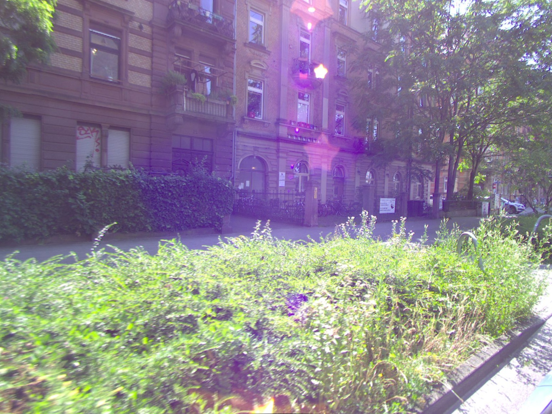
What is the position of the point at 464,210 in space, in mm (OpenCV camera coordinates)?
(12363, 226, 22155)

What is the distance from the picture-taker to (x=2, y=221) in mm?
7267

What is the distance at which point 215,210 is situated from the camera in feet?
34.4

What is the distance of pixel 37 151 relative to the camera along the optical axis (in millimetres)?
12875

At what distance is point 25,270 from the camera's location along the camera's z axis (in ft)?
18.6

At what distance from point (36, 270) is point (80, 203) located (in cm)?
278

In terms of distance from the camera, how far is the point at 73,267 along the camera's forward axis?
5.98 meters

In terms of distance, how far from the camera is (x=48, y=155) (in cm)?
1285

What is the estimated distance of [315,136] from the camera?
21517 millimetres

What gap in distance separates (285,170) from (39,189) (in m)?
13.7

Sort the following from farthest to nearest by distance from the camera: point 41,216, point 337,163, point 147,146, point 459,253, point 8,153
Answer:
1. point 337,163
2. point 147,146
3. point 8,153
4. point 41,216
5. point 459,253

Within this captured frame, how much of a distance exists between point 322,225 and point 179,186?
605 centimetres

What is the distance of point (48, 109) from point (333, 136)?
15807 millimetres

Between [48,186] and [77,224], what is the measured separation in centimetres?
102

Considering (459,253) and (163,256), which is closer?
(459,253)

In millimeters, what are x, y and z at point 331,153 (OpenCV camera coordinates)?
(3715, -3426, 22596)

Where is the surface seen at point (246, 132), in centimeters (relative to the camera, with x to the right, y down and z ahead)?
(-153, -378, 1811)

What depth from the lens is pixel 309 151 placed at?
69.1 feet

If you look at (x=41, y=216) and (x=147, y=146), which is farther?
(x=147, y=146)

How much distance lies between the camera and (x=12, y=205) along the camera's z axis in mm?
7345

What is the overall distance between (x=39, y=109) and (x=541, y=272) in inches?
623

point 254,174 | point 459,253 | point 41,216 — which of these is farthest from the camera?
point 254,174

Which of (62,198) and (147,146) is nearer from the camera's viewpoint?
(62,198)
